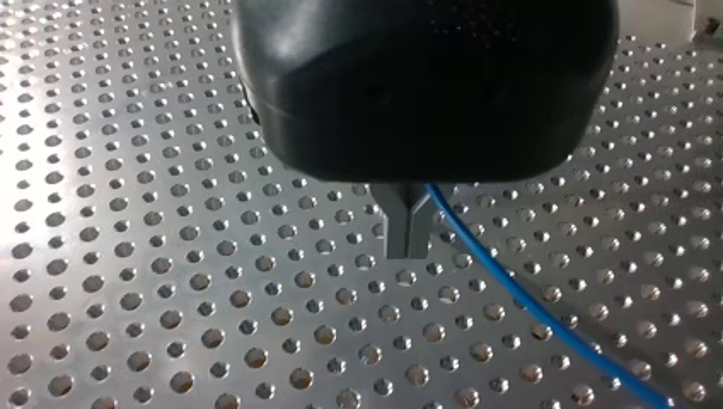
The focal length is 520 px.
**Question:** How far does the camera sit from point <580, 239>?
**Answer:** 25 centimeters

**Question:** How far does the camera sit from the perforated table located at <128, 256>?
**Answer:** 23 centimeters

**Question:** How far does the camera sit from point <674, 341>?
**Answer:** 22 centimeters

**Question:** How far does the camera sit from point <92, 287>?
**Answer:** 22 centimeters

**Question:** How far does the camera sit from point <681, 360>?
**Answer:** 21 centimeters

